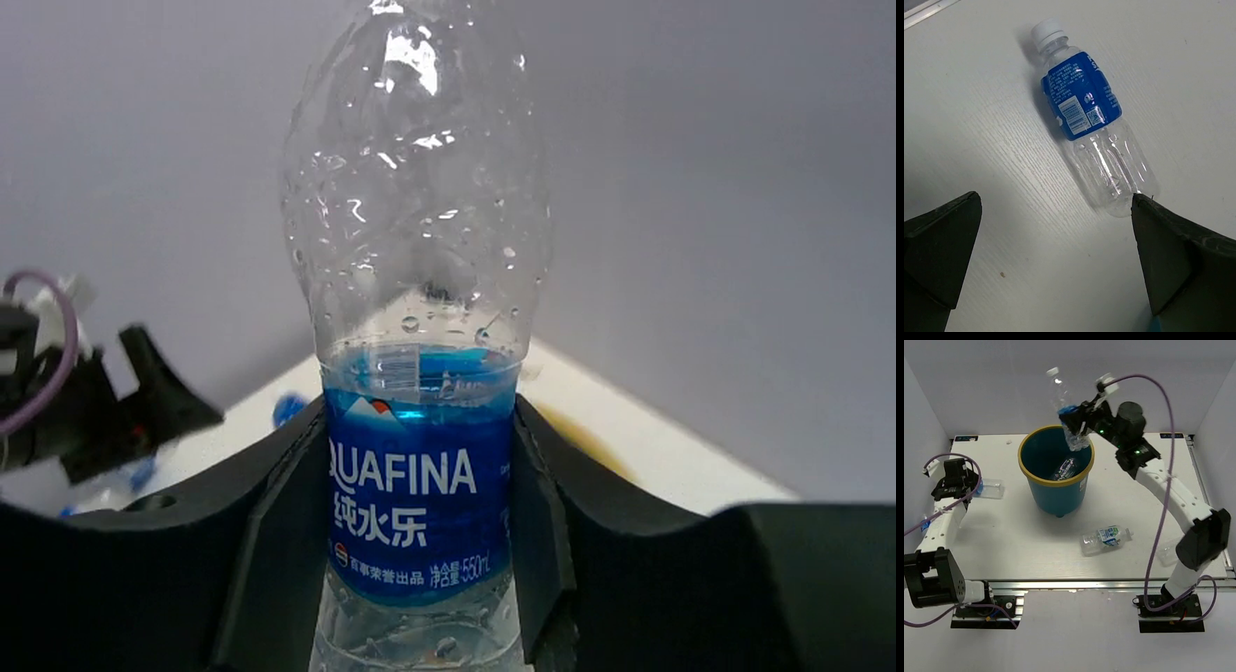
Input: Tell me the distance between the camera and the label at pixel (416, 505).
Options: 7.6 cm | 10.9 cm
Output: 10.9 cm
